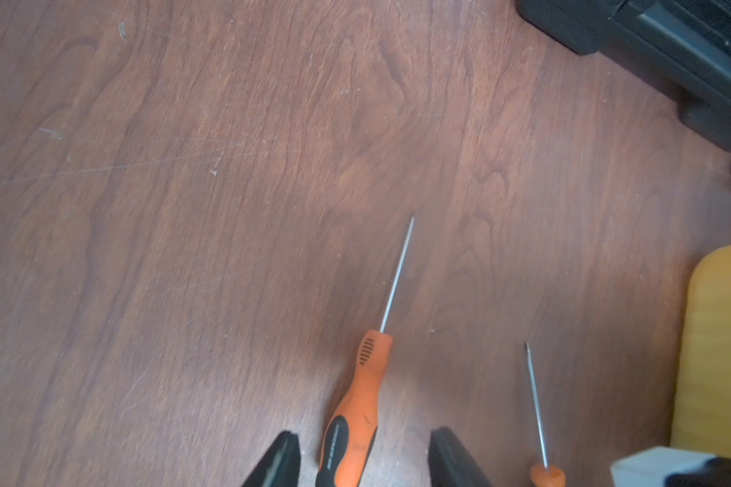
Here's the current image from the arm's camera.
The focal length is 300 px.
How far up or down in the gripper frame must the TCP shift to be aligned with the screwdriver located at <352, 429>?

down: 4.4 cm

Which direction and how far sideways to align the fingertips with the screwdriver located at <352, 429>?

left: 0.8 cm

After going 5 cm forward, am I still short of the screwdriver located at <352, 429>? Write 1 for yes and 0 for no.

0

